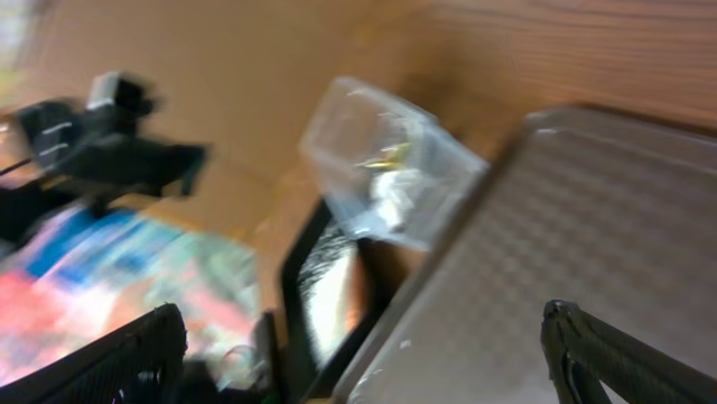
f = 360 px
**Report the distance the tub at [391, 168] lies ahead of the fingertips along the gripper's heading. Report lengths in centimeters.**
33.8 centimeters.

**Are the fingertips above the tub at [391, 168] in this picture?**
No.

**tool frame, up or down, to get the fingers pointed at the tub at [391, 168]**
Down.

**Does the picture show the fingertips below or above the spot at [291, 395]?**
Above.

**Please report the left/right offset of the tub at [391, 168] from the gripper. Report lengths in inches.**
1.6 inches right.

